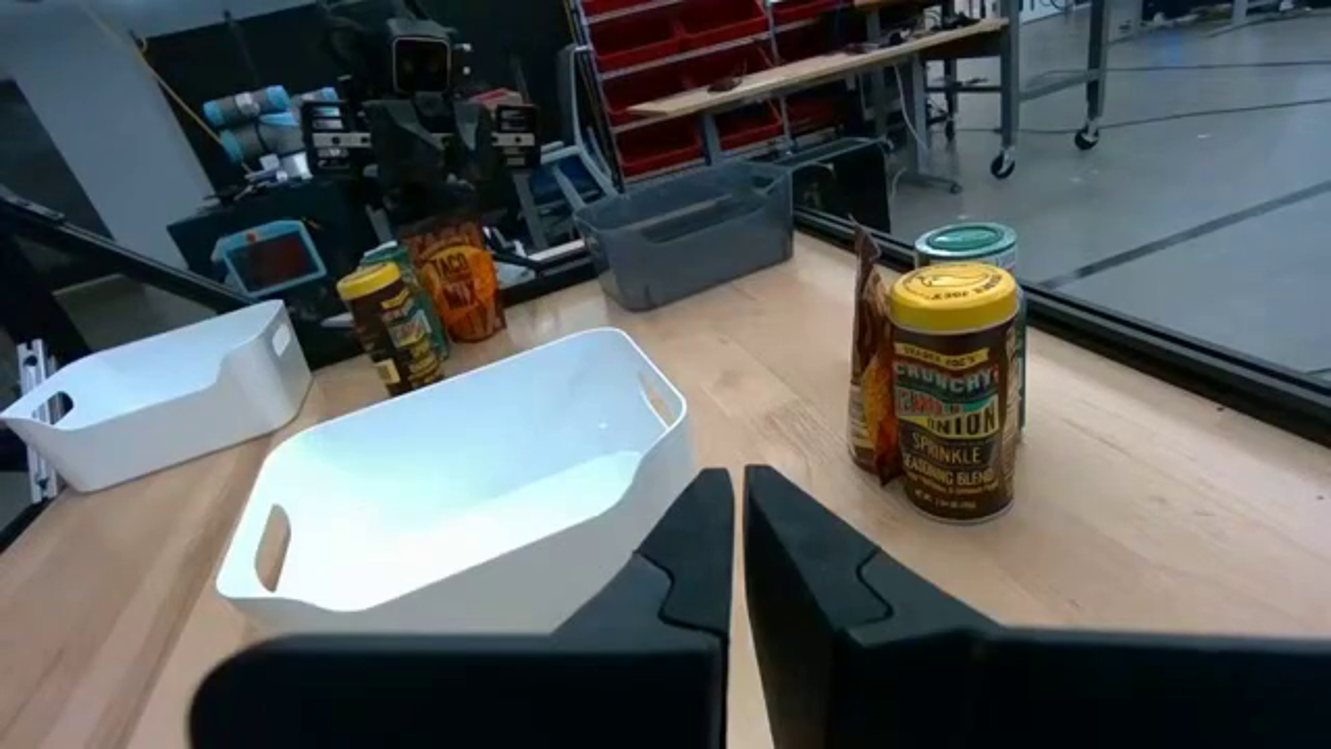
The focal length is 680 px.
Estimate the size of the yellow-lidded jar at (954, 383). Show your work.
True size ~ 11.4 cm
Edge pixels: (954, 265), (954, 521)
Size in pixels = 521 - 265 = 256 px
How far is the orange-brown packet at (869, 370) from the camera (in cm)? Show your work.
True size ~ 11.9 cm
Edge pixels: (861, 227), (875, 470)
Size in pixels = sqrt((875 - 861)**2 + (470 - 227)**2) = 243 px
Distance = focal length * true size / size in pixels = 680 * 11.9 / 243 = 33.3 cm
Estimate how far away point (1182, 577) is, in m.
0.25
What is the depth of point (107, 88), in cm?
369.6
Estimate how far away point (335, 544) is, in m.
0.36
